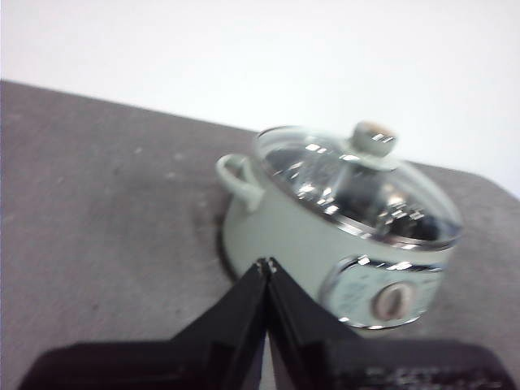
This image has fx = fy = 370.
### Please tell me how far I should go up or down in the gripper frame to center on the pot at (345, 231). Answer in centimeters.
down 6.6 centimeters

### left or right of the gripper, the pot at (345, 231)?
right

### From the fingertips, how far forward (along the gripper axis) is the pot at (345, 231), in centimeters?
16.5 centimeters

